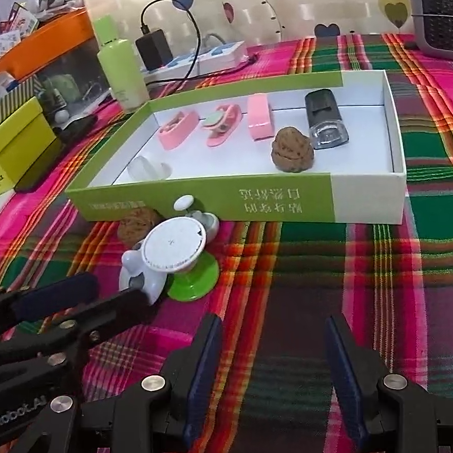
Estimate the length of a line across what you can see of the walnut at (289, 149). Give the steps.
True size ~ 2.7 cm
Edge pixels: (271, 149), (314, 149)
Size in the image = 314 - 271 = 43 px
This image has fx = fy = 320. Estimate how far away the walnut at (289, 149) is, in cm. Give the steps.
Distance from the camera = focal length * true size / size in the image = 320 * 2.7 / 43 = 20.1 cm
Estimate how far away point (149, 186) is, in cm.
18.2
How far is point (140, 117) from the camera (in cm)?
28.8
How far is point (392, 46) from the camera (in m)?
0.375
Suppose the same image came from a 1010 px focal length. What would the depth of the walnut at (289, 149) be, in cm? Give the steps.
Distance from the camera = focal length * true size / size in the image = 1010 * 2.7 / 43 = 63.4 cm
